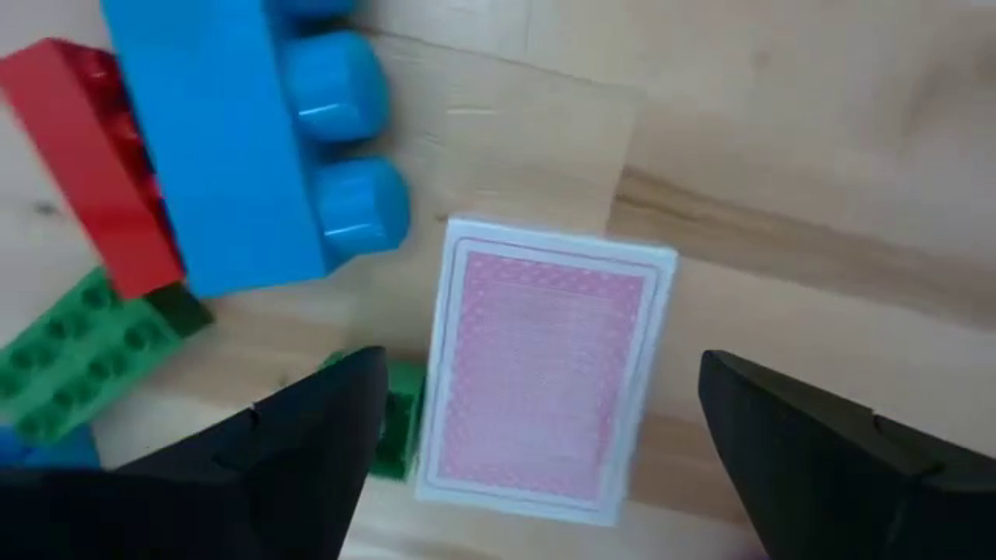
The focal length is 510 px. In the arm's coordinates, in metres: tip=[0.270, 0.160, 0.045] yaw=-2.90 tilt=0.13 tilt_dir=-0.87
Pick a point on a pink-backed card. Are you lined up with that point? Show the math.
Pink-backed card: at (545, 313)
Where the gripper would land: (542, 313)
Offset right in the image ~ 0.001 m
Offset up in the image ~ 0.000 m
Image right, in the arm's axes = (cos(yaw), sin(yaw)) = (cos(-2.90), sin(-2.90)) = (-0.971, -0.239)
Image up, in the arm's axes = (-sin(yaw), cos(yaw)) = (0.239, -0.971)
Move = offset right * image right + offset up * image up = 0.001 * (-0.971, -0.239) + 0.000 * (0.239, -0.971) = (-0.001, 0.000) m
New position = tip + move = (0.270, 0.160) + (-0.001, 0.000) = (0.269, 0.160) m
Length of the move = sqrt((-0.001)**2 + 0.000**2) = 0.001 m
Lined up (within 0.02 m)? 0.001 < 0.02, so yes
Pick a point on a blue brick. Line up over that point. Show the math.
Blue brick: at (235, 142)
Where the gripper would land: (542, 313)
Offset right in the image ~ -0.078 m
Offset up in the image ~ 0.048 m
Image right, in the arm's axes = (cos(yaw), sin(yaw)) = (cos(-2.90), sin(-2.90)) = (-0.971, -0.239)
Image up, in the arm's axes = (-sin(yaw), cos(yaw)) = (0.239, -0.971)
Move = offset right * image right + offset up * image up = -0.078 * (-0.971, -0.239) + 0.048 * (0.239, -0.971) = (0.087, -0.028) m
New position = tip + move = (0.270, 0.160) + (0.087, -0.028) = (0.357, 0.132) m
Length of the move = sqrt(0.087**2 + (-0.028)**2) = 0.091 m
Lined up before moving (within 0.02 m)? 0.091 >= 0.02, so no
